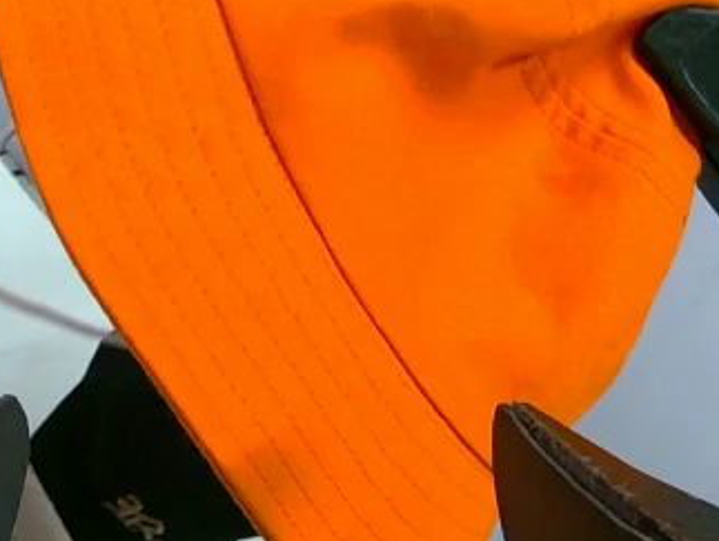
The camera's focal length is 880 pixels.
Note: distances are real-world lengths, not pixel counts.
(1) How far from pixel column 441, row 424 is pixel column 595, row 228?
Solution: In the real scene, pixel column 595, row 228 and pixel column 441, row 424 are separated by 0.063 m, point to point.
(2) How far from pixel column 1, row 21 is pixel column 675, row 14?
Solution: In the real scene, pixel column 675, row 14 and pixel column 1, row 21 are separated by 0.165 m, point to point.
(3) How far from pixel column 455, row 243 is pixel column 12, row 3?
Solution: In the real scene, pixel column 12, row 3 and pixel column 455, row 243 are separated by 0.108 m, point to point.
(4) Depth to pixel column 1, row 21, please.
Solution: Along the camera's viewing axis, pixel column 1, row 21 is 0.160 m out.
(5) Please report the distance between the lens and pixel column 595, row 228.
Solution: The scene depth at pixel column 595, row 228 is 0.219 m.
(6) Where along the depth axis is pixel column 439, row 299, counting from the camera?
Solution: Pixel column 439, row 299 has a depth from the camera of 0.202 m.
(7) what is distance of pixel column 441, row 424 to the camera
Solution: In this image, the depth of pixel column 441, row 424 is roughly 0.200 m.
